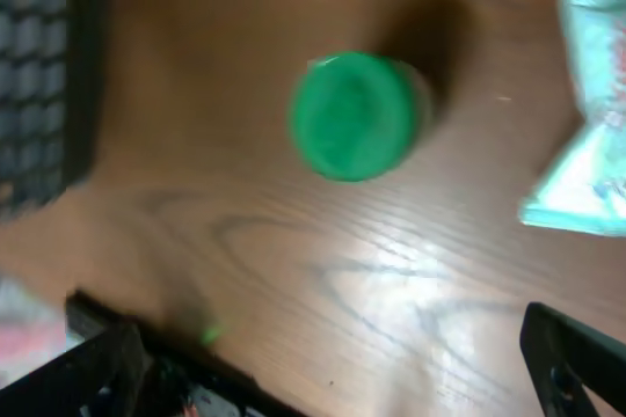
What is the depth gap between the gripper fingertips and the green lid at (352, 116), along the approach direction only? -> 0.113 m
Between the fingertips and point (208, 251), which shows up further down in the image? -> The fingertips
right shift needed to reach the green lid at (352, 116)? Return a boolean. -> True
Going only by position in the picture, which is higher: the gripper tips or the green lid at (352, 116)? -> The green lid at (352, 116)
